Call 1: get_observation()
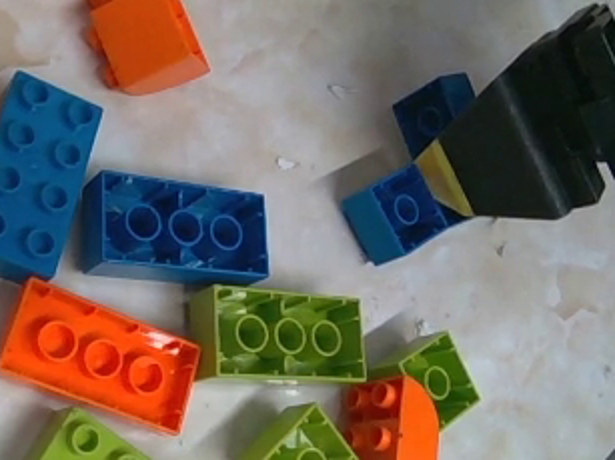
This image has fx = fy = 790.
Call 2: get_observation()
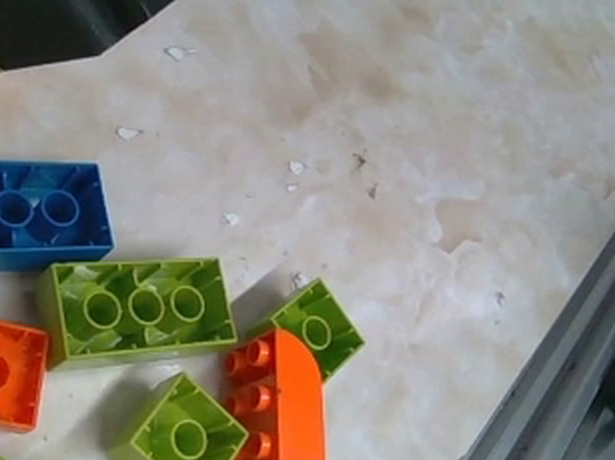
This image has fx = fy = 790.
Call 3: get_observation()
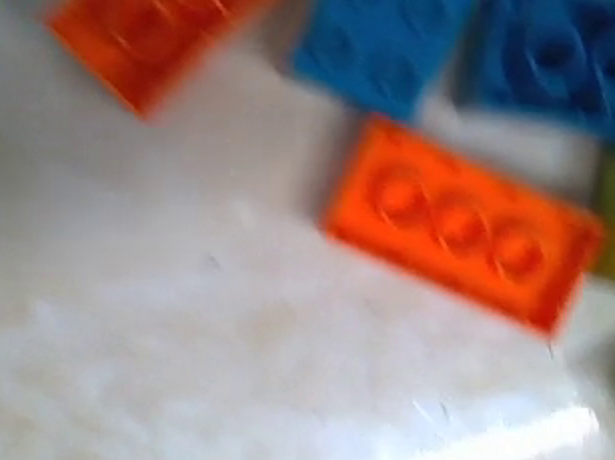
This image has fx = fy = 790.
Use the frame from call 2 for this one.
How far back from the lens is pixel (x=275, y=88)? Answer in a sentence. Pixel (x=275, y=88) sits about 36.7 centimeters away.
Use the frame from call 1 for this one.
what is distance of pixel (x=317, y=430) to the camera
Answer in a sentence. The camera is 28.2 centimeters from pixel (x=317, y=430).
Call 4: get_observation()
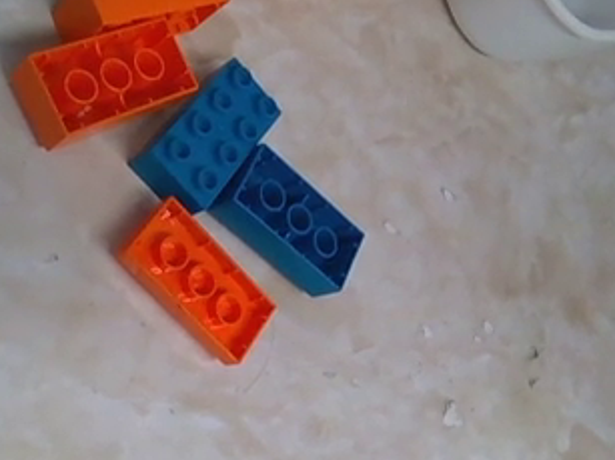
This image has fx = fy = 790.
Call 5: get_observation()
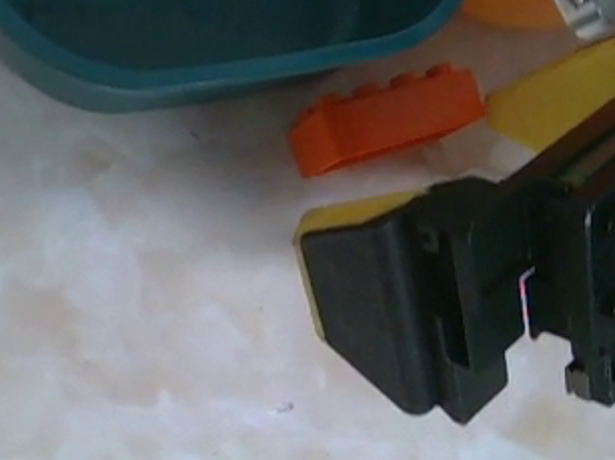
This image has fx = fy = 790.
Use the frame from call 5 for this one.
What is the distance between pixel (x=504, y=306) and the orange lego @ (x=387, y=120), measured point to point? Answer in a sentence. It comes to 10.7 centimeters.
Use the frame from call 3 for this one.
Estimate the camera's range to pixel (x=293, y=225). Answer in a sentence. It's roughly 20.5 centimeters from the lens.
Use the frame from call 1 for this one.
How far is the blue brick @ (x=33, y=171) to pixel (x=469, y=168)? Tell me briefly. About 17.0 centimeters.
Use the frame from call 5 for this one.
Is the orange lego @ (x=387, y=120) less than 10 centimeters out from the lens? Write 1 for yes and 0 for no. 0
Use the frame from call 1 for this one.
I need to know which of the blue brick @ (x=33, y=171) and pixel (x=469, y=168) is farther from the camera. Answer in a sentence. Pixel (x=469, y=168) is farther.
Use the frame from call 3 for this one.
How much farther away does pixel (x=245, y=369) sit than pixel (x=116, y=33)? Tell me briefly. Just about 3.1 centimeters.
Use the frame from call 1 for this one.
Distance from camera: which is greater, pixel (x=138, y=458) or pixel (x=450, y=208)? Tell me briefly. Pixel (x=450, y=208), I'd say.
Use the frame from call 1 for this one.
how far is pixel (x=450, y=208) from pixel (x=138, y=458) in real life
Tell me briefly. 17.3 centimeters or so.
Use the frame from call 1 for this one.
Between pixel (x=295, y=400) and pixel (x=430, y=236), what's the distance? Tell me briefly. 9.1 centimeters or so.
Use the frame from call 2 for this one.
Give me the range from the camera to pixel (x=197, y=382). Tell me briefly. Depth: 28.2 centimeters.
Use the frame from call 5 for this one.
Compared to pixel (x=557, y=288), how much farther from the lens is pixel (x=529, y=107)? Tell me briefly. Just about 10.2 centimeters.
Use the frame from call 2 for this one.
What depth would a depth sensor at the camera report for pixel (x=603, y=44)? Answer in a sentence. It's about 58.2 centimeters away.
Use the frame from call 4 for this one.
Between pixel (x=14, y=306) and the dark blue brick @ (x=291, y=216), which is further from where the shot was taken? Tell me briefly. Probably the dark blue brick @ (x=291, y=216).
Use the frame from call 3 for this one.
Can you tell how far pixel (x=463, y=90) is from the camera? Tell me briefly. Around 20.0 centimeters.
